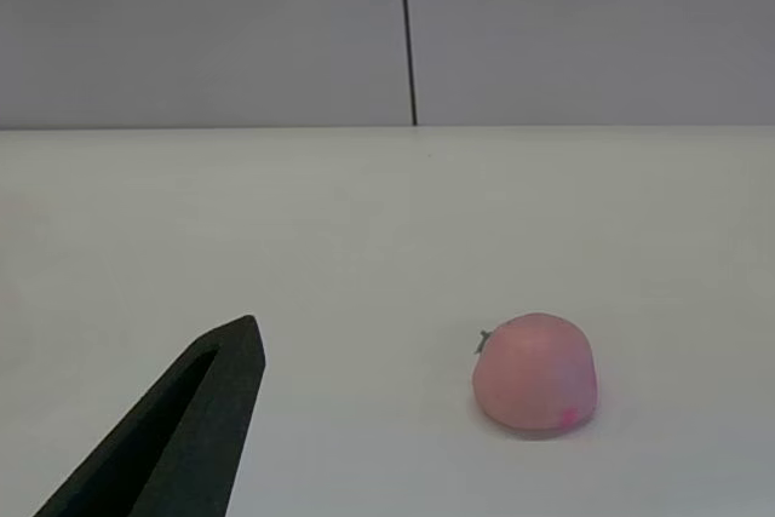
Is the peach near 534,371's width bigger than 1 inch?
yes
